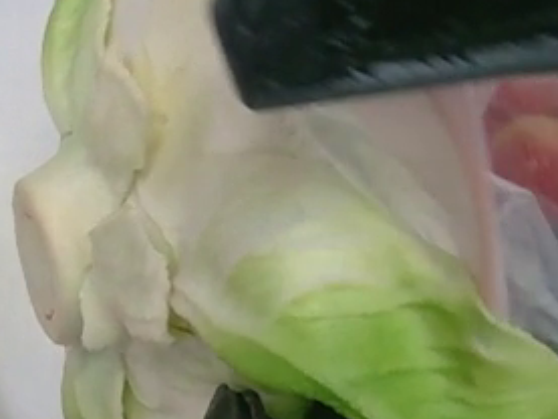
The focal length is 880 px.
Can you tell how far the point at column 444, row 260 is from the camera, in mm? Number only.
114

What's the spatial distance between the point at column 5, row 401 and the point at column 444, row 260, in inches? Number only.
12.0

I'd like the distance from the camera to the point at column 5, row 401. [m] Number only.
0.375

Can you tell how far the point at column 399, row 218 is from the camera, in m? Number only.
0.115

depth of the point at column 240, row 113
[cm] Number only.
13.2

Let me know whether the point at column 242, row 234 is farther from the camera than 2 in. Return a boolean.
True

